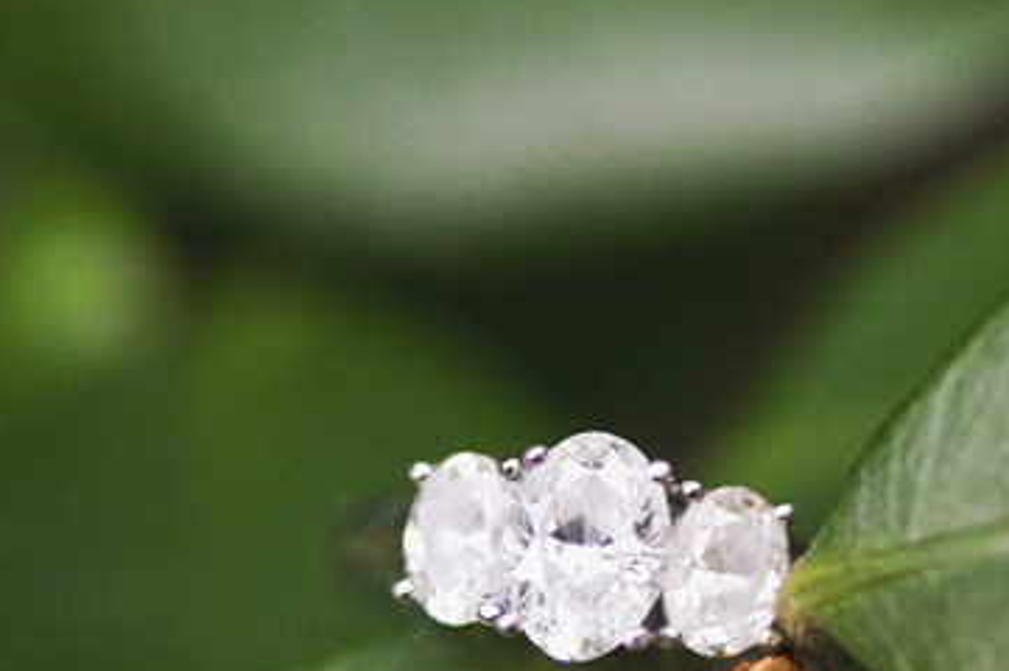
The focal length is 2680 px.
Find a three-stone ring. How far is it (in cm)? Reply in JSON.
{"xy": [593, 552], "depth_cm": 10.1}
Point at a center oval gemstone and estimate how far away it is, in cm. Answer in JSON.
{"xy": [588, 546], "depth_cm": 10.1}
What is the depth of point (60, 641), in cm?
15.2
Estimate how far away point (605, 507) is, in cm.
10.2
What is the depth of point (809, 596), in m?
0.096
